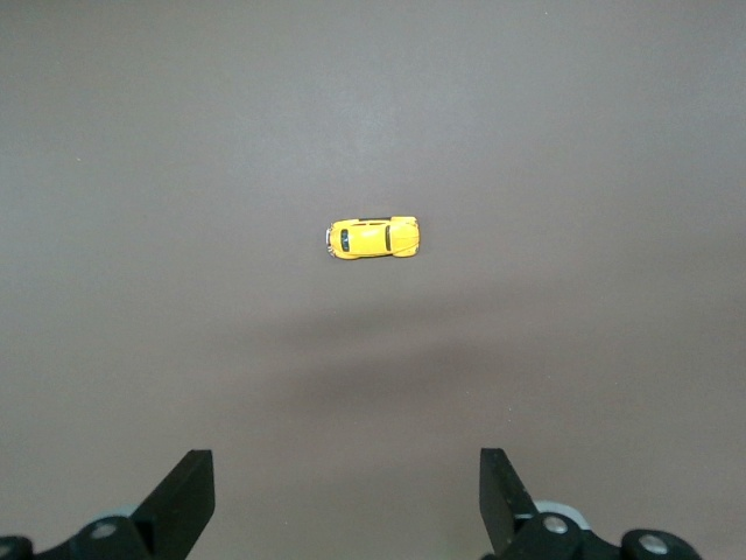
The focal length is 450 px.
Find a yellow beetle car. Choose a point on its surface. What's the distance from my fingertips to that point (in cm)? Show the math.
Where the fingertips would meet: at (348, 456), depth ≈ 16.4 cm
Yellow beetle car: at (358, 238), depth ≈ 52.1 cm
Forward = object depth - fingertip depth = 52.1 - 16.4 = 35.7 cm
Right of the fingertips ≈ -1.1 cm
Down from the fingertips ≈ -11.6 cm
Distance = sqrt(forward^2 + right^2 + down^2) = sqrt(35.7^2 + (-1.1)^2 + (-11.6)^2) = 37.6 cm
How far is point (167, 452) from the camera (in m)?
0.60
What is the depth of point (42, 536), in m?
0.62
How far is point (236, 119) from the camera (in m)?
0.53
